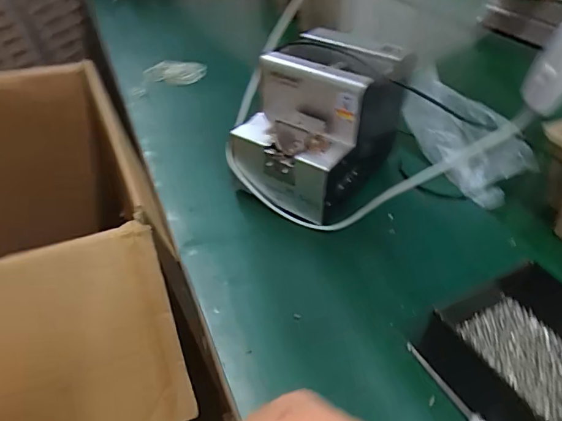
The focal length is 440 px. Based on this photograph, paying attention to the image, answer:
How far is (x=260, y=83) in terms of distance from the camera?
18.56 inches

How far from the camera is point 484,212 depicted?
49.7cm

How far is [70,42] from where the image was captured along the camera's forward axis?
1.313 m

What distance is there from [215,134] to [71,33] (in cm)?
96.0

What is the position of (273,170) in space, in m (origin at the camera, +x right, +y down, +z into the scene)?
(-0.008, -0.042, 0.461)

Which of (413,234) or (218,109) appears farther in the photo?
(218,109)

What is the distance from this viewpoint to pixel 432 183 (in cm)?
50.1

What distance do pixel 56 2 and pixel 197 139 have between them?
3.263 feet

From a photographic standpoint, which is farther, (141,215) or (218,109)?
(218,109)

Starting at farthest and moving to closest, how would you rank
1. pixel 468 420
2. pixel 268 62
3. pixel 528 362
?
pixel 268 62 > pixel 528 362 > pixel 468 420

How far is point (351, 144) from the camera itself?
1.467 feet

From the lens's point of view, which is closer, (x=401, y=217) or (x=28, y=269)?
(x=28, y=269)

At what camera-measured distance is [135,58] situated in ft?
4.444

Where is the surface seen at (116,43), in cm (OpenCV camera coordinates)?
(-51.7, -52.7, 139.9)

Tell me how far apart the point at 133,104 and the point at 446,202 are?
0.482 metres

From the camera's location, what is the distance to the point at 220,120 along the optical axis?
628 millimetres

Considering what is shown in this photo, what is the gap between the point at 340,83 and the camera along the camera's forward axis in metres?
0.409

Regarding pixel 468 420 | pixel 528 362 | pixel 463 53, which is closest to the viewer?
pixel 468 420

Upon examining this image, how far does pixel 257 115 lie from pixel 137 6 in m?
0.882

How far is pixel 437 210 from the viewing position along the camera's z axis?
49.3 cm

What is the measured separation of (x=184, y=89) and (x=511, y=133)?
48.5 cm

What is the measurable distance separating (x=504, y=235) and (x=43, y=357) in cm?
45.7

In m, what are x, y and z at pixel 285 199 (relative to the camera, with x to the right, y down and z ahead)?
(0.005, -0.012, 0.474)
